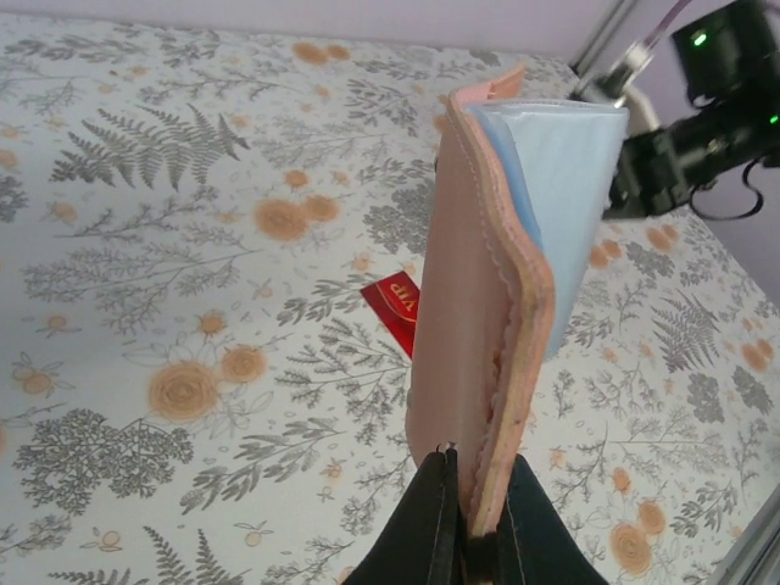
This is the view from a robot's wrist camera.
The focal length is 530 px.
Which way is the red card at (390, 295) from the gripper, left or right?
left

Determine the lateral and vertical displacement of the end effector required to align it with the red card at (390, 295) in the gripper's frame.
7.3 cm left, then 12.8 cm down

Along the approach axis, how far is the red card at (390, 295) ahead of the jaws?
34.6 cm

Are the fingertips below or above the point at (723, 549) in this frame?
above

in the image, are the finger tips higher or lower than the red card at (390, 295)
lower

